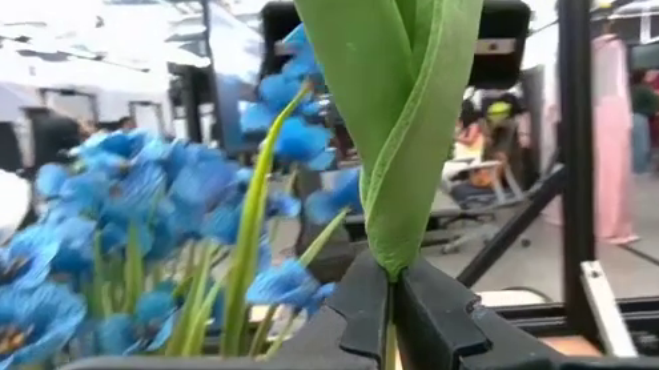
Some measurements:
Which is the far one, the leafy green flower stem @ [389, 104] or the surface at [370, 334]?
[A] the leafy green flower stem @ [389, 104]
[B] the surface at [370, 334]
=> A
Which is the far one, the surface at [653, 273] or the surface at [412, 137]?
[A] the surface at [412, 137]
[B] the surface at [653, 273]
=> B
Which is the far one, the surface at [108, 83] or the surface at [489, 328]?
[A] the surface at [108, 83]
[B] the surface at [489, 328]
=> A
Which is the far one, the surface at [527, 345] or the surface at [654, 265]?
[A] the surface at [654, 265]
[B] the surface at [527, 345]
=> A
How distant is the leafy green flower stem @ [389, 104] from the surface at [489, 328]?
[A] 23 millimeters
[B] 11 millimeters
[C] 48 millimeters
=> C
